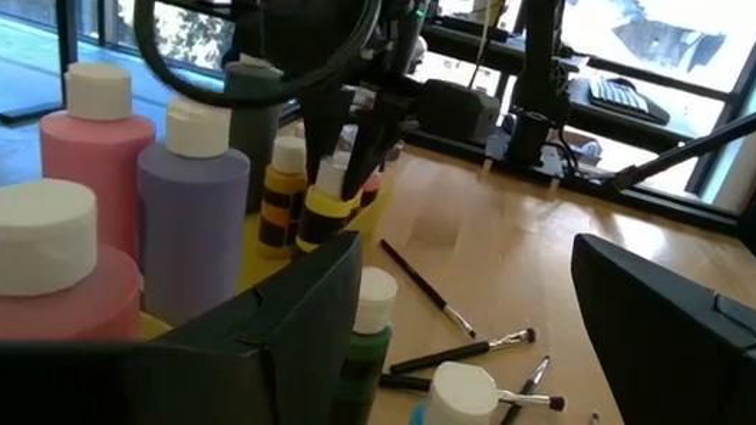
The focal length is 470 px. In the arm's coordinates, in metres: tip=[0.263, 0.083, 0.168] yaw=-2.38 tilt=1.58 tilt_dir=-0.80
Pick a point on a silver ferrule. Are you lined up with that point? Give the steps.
Silver ferrule: pixel (452, 312)
Spot straight below the gripper: below the picture
Error right in the picture: about 0.056 m
Error up in the picture: about 0.221 m
Picture right, in the arm's axes = (cos(yaw), sin(yaw)) = (cos(-2.38), sin(-2.38)) = (-0.724, -0.690)
Picture up, in the arm's axes = (-sin(yaw), cos(yaw)) = (0.690, -0.724)
Move = error right * picture right + error up * picture up = 0.056 * (-0.724, -0.690) + 0.221 * (0.690, -0.724) = (0.112, -0.199) m
Goal = tip + move = (0.263, 0.083) + (0.112, -0.199) = (0.375, -0.116) m
Distance to move = sqrt(0.112^2 + (-0.199)^2) = 0.228 m
Lined up (within 0.02 m)? 0.228 >= 0.02, so no
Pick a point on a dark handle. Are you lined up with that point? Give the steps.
Dark handle: pixel (478, 348)
Spot straight below the gripper: below the picture
Error right in the picture: about 0.074 m
Error up in the picture: about 0.185 m
Picture right, in the arm's axes = (cos(yaw), sin(yaw)) = (cos(-2.38), sin(-2.38)) = (-0.724, -0.690)
Picture up, in the arm's axes = (-sin(yaw), cos(yaw)) = (0.690, -0.724)
Move = error right * picture right + error up * picture up = 0.074 * (-0.724, -0.690) + 0.185 * (0.690, -0.724) = (0.074, -0.185) m
Goal = tip + move = (0.263, 0.083) + (0.074, -0.185) = (0.337, -0.102) m
Distance to move = sqrt(0.074^2 + (-0.185)^2) = 0.199 m
Lined up (within 0.02 m)? 0.199 >= 0.02, so no
